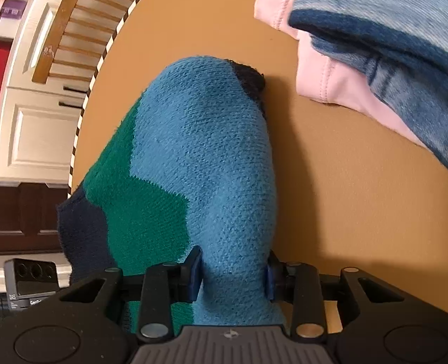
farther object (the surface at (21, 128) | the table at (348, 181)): the surface at (21, 128)
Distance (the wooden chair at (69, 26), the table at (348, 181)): 1.052 m
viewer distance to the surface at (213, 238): 0.119 m
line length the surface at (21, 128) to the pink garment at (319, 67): 1.206 m
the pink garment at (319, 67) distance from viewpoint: 0.118 m
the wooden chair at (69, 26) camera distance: 0.724 m
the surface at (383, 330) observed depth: 0.049 m
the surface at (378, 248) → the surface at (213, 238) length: 0.081 m
